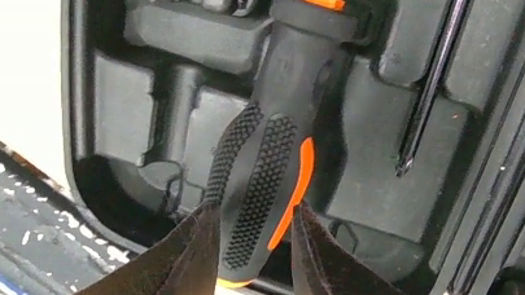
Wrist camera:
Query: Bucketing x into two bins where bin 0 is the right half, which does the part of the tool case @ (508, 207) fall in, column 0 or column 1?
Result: column 0
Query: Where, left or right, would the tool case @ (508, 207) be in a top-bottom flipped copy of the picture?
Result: right
